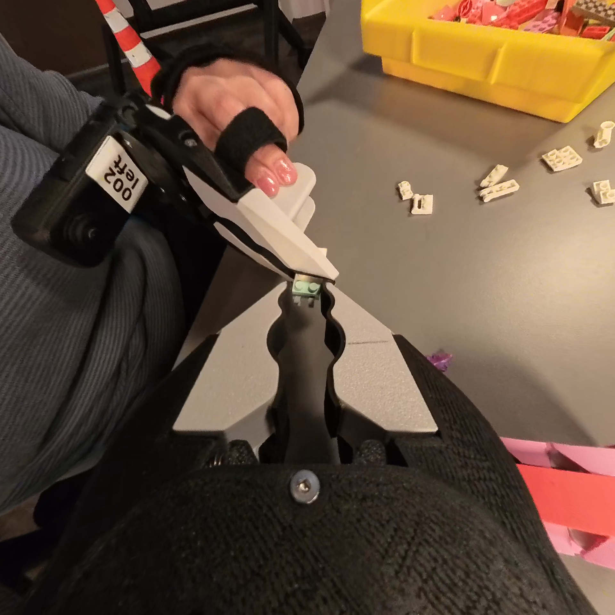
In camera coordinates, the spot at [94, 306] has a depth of 0.214 m.
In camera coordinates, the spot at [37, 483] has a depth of 0.209 m.
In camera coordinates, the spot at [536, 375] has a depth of 0.137 m.
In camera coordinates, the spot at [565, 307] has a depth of 0.146 m.
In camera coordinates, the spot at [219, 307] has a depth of 0.210 m.
